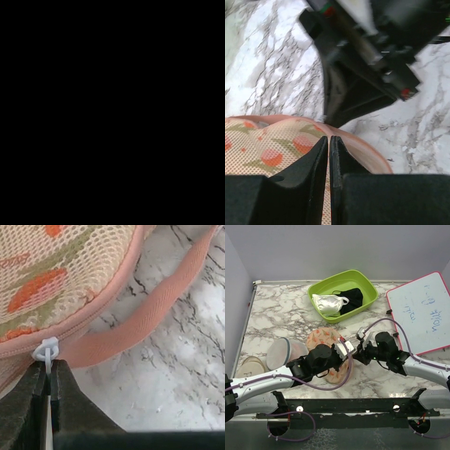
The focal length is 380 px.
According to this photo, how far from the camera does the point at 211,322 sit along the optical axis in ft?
0.73

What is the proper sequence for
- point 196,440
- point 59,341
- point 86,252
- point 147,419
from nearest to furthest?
point 196,440
point 59,341
point 86,252
point 147,419

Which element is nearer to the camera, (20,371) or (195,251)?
(20,371)

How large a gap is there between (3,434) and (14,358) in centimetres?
6.7

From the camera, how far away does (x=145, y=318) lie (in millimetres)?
216

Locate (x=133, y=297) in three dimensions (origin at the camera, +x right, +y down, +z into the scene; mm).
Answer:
(12, -25, 229)

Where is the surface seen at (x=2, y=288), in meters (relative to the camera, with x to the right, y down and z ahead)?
(-0.050, -0.022, 0.166)

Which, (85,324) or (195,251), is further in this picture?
(195,251)

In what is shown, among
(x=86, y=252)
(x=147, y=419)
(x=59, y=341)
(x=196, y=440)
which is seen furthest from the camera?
(x=147, y=419)

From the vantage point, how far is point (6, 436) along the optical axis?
73 millimetres

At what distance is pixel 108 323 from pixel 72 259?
0.07m

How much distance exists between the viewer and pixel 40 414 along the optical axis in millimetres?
89

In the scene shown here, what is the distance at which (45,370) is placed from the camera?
0.419 feet

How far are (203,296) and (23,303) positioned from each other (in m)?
0.12

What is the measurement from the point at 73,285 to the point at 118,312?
0.08m

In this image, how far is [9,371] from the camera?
0.473ft

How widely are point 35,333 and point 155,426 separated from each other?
112 mm

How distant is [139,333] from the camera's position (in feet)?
0.70

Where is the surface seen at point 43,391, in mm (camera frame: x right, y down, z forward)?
(-20, 16, 109)

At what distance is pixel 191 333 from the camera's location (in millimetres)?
224

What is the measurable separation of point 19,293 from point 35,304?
1.5 centimetres

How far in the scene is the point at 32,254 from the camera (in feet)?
0.56

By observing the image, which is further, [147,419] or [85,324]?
[147,419]
